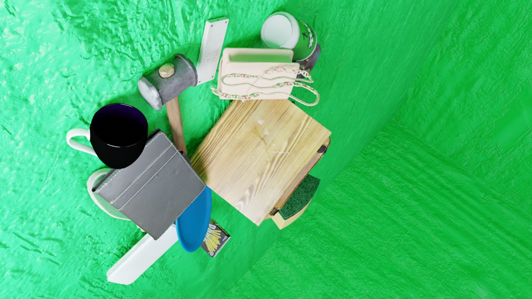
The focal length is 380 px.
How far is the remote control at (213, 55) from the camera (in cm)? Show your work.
Edge pixels: (217, 18), (204, 82)
Real size parallel to the image plane ≈ 12.5 cm
Size in the image = √((217 - 204)² + (82 - 18)²) = 65 px
Depth = focal length · real size / size in the image = 380 · 12.5 / 65 = 73.1 cm
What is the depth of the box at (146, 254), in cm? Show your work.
Edge pixels: (113, 282), (175, 224)
Real size parallel to the image plane ≈ 22.3 cm
Size in the image = √((175 - 113)² + (282 - 224)²) = 85 px
Depth = focal length · real size / size in the image = 380 · 22.3 / 85 = 99.7 cm
